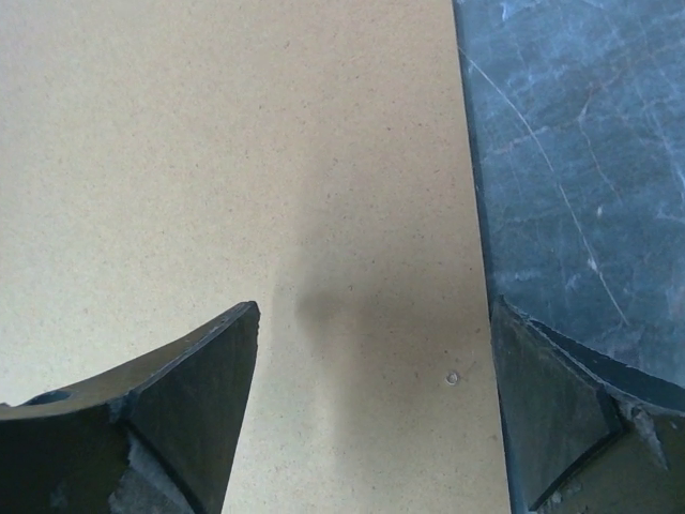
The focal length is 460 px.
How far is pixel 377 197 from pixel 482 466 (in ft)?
0.315

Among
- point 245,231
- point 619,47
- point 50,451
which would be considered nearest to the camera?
point 50,451

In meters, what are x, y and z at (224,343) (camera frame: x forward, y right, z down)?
(0.117, -0.029, 0.021)

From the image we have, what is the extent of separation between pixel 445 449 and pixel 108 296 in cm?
15.4

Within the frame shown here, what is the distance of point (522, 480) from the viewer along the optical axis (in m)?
0.111

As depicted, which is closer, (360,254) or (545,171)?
(545,171)

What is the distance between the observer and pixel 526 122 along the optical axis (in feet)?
0.484

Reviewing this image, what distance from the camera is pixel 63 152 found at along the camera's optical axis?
227mm

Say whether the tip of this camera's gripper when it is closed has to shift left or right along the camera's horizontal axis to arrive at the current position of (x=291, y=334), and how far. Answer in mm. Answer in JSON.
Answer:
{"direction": "left", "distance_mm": 28}

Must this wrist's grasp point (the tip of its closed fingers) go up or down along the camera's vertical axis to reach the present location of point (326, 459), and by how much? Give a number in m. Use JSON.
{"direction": "down", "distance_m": 0.055}

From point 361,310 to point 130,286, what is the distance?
104 millimetres

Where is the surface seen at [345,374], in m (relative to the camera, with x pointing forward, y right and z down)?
(0.164, 0.001, 0.041)

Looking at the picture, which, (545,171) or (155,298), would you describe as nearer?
(545,171)

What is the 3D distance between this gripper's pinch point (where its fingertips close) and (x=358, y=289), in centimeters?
1.7

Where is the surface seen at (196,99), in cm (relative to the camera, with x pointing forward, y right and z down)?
(19.7, -6.0, -6.6)

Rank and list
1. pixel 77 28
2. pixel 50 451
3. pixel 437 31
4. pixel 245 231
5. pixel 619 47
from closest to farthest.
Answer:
pixel 50 451, pixel 619 47, pixel 437 31, pixel 245 231, pixel 77 28

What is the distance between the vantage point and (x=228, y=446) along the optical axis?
0.120 meters

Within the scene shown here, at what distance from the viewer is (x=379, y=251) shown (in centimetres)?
16.3

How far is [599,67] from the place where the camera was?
138 millimetres

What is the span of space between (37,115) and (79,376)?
0.426 feet

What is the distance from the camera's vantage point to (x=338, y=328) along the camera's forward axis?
0.166 m

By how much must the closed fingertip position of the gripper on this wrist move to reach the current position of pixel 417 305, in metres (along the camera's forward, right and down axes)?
(0.008, 0.016, -0.001)

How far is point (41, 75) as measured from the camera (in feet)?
0.790

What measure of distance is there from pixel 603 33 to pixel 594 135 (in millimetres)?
32

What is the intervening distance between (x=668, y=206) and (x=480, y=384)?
7.9cm

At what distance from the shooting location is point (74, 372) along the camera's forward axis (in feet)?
0.698

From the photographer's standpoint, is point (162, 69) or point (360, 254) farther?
point (162, 69)
